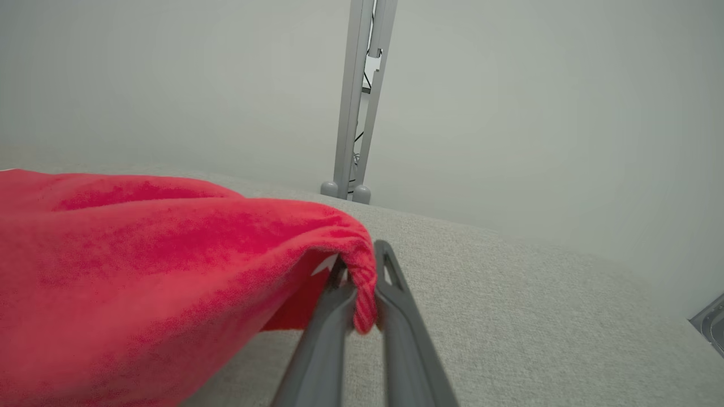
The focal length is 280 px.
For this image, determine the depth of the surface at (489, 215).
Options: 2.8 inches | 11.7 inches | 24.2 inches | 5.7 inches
24.2 inches

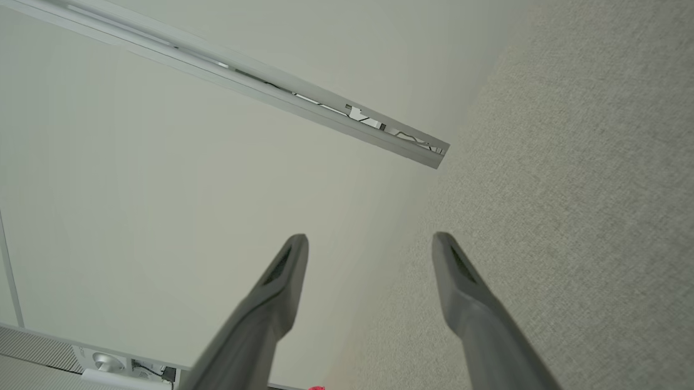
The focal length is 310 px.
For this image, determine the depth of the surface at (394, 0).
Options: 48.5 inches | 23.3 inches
23.3 inches

